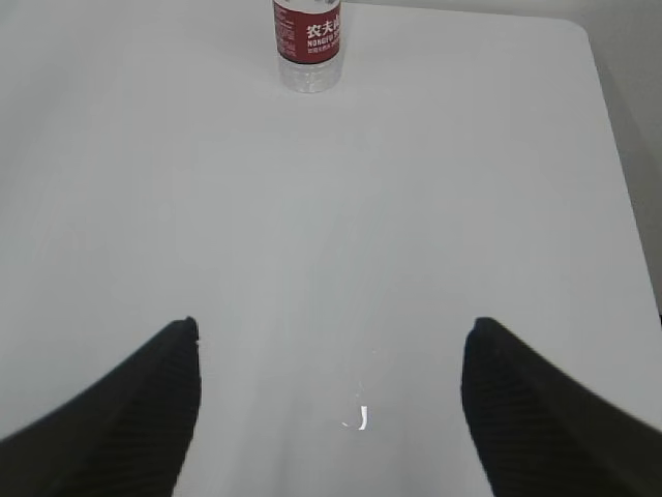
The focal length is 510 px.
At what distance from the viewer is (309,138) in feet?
1.554

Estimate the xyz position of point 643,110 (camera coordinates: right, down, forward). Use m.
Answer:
(0.404, -0.155, 0.665)

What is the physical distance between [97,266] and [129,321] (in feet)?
0.188

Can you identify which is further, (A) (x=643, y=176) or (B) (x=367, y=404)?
(A) (x=643, y=176)

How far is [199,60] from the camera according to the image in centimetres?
54.2

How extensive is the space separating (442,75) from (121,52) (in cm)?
34.2

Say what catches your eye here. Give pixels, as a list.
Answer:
- Nongfu Spring water bottle (307, 47)

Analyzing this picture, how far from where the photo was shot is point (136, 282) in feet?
1.253

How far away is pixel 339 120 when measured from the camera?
19.23 inches

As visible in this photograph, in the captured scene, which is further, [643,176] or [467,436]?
[643,176]

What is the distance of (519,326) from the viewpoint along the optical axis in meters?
0.363

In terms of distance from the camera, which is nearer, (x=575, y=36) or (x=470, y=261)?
(x=470, y=261)

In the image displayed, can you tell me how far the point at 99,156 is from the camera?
0.458m

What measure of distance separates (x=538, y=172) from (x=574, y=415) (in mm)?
402

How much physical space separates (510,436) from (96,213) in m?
0.399

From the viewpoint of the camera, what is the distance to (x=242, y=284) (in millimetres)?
381

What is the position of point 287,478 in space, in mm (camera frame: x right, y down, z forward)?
(-28, 148, 304)

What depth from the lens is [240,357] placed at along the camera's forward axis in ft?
1.141
